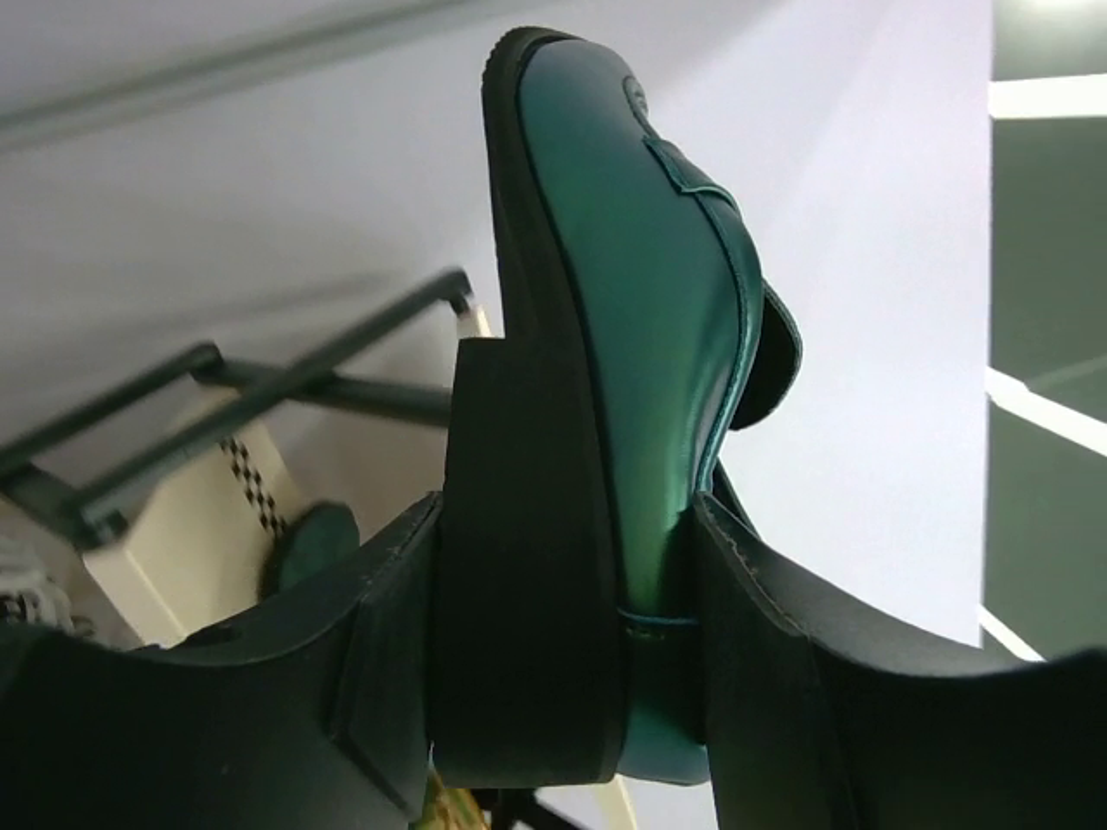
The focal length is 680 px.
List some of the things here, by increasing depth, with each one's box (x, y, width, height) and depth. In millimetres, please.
1. dark green shoe: [432, 29, 367, 758], 145 mm
2. dark metal rack: [0, 268, 472, 282], 333 mm
3. dark green shoe: [259, 501, 101, 99], 547 mm

